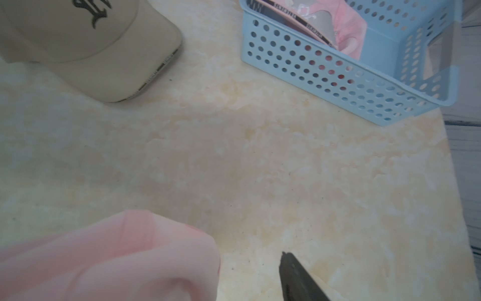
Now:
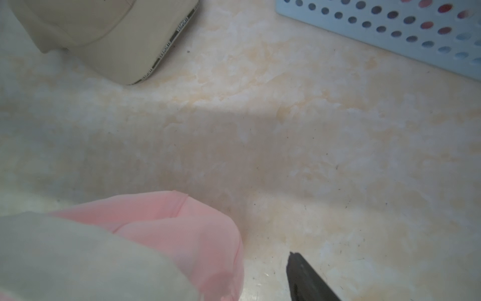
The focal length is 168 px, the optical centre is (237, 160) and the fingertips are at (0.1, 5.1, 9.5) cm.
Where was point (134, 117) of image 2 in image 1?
[116, 131]
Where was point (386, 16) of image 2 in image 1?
[312, 75]
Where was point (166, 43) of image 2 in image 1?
[153, 71]
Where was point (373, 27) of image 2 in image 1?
[305, 80]
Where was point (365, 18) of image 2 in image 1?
[300, 74]
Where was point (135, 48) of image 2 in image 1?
[122, 72]
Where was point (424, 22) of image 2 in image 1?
[332, 82]
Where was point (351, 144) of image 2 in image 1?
[297, 156]
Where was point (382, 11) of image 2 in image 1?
[309, 72]
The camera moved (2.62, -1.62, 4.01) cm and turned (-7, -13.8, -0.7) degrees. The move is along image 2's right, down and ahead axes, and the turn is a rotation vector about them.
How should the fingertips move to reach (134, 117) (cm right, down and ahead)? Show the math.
Same point in image 1: (116, 131)
Lens distortion: small
With the camera's turn undone = (116, 131) rotated by (7, 13.8, 0.7) degrees = (167, 113)
Parallax in x = 167 − 134 = 33 px
Pixels from centre = 167 − 237 = -70 px
Depth = (focal length × move right − pixels from centre × move ahead) ÷ parallax = (168 × 2.62 − (-70) × 4.01) ÷ 33 = (440.16 − (-280.7)) ÷ 33 = 720.86 ÷ 33 = 21.8 cm
Right of the camera ≈ -13.2 cm
Down from the camera ≈ -5.2 cm
From the fingertips = (right, down, depth) − fingertips = (-13.2, -5.2, 21.8) − (0.1, 5.1, 9.5) = (-13.3, -10.3, 12.3) cm
Between the fingers? no
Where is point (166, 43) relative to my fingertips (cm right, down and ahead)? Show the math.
Same point in image 1: (153, 71)
Lens distortion: small
With the camera's turn undone = (153, 71) rotated by (7, 13.8, 0.7) degrees = (196, 51)
Parallax in x = 196 − 166 = 30 px
Pixels from centre = 196 − 237 = -41 px
Depth = (focal length × move right − pixels from centre × move ahead) ÷ parallax = (168 × 2.62 − (-41) × 4.01) ÷ 30 = (440.16 − (-164.41)) ÷ 30 = 604.57 ÷ 30 = 20.2 cm
Right of the camera ≈ -8.4 cm
Down from the camera ≈ -13.1 cm
From the fingertips = (right, down, depth) − fingertips = (-8.4, -13.1, 20.2) − (0.1, 5.1, 9.5) = (-8.5, -18.2, 10.7) cm
Between the fingers? no
